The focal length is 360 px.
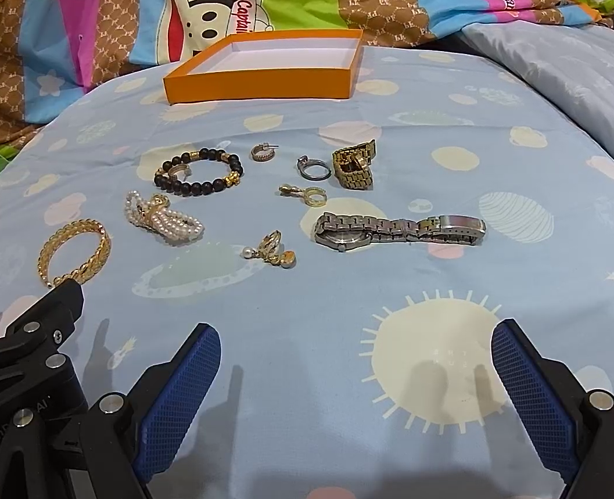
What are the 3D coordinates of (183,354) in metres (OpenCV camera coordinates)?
(-0.036, 0.030, 0.096)

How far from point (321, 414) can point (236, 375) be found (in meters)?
0.04

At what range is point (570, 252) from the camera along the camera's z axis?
164 millimetres

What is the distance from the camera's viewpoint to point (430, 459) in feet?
0.36

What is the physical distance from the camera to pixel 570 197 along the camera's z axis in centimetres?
19.7

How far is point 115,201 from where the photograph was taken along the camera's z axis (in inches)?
9.53

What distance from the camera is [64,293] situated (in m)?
0.13

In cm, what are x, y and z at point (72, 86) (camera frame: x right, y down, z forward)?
(-51.0, -32.5, 58.4)

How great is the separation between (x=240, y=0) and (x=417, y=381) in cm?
66.0

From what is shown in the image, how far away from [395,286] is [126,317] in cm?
13.6

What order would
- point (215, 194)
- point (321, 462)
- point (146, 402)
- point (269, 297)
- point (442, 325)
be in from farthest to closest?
point (215, 194) > point (269, 297) > point (442, 325) > point (321, 462) > point (146, 402)

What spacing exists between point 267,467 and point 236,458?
12 mm

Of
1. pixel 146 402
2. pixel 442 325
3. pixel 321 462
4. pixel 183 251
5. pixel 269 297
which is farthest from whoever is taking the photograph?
pixel 183 251

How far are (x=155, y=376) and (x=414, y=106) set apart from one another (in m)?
0.31

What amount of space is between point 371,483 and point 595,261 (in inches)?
6.65

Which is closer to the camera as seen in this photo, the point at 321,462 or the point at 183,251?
the point at 321,462

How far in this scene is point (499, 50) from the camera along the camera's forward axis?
1.280 ft

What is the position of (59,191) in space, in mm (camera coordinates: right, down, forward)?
(-225, -47, 265)

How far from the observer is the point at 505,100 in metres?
0.32

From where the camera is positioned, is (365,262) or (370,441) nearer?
(370,441)

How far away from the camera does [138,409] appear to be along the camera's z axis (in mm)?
74

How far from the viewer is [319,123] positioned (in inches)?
11.36
